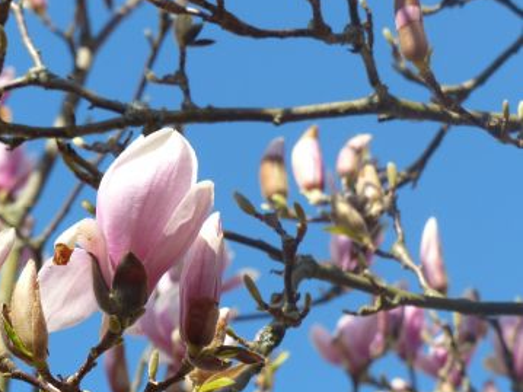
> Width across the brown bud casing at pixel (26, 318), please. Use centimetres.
Roughly 1.8 cm.
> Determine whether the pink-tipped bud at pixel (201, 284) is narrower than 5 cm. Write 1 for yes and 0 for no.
1
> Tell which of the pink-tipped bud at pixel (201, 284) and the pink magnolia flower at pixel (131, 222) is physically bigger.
The pink magnolia flower.
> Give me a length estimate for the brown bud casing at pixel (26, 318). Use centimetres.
Roughly 4.5 cm.
